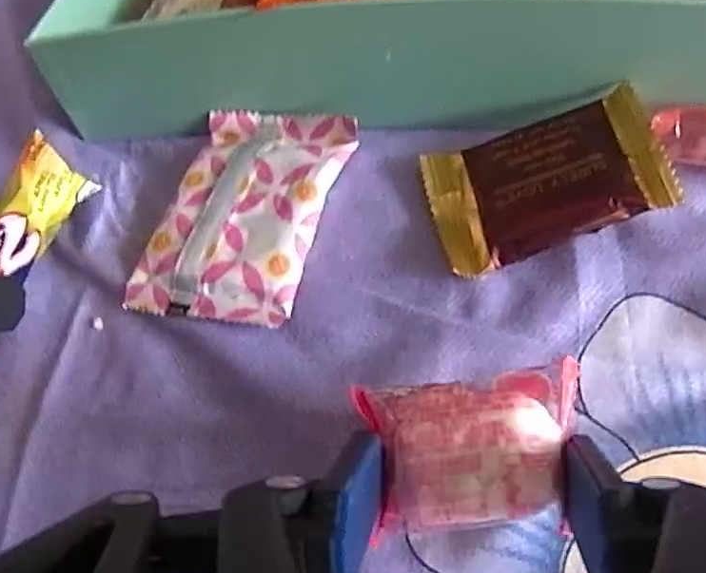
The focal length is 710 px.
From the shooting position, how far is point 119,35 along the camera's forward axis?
0.238 meters

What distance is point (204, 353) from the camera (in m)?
0.222

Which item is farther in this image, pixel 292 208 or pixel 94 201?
pixel 94 201

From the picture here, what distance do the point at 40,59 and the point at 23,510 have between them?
0.169 metres

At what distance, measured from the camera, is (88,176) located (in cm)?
27.5

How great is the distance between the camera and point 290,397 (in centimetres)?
20.6

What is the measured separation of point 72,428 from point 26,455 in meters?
0.021

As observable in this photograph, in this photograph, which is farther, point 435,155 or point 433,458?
point 435,155

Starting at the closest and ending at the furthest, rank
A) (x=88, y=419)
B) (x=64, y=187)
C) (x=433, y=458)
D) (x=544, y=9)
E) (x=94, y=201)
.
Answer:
(x=433, y=458), (x=544, y=9), (x=88, y=419), (x=64, y=187), (x=94, y=201)

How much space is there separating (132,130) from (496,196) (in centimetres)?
15.8

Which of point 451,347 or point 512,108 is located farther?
point 512,108

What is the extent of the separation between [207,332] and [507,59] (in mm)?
130

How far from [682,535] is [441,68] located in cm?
18.3

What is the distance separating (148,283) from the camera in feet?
0.778

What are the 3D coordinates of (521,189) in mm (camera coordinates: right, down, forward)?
(52, -30, 214)

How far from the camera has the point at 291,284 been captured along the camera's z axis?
222 millimetres

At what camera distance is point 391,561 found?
0.568 ft

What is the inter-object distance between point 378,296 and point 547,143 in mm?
72

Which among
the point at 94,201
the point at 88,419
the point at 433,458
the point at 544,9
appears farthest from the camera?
the point at 94,201

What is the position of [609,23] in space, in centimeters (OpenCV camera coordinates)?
(7.6, -8.1, 19.5)

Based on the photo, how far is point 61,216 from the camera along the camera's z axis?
0.785 ft

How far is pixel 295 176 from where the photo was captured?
0.238 m

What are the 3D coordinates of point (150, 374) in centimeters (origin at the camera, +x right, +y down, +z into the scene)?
(-6.6, 2.8, 22.2)
